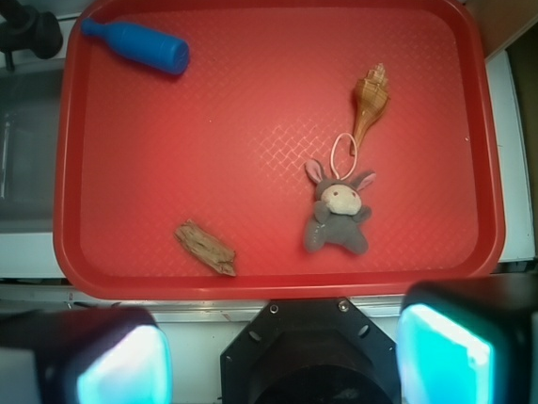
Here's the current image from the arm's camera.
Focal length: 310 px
In the camera view, which way is the brown seashell from the blue bottle: left or right? -> Right.
Is the width of the blue bottle greater than 2 centimeters? Reply YES or NO. -> YES.
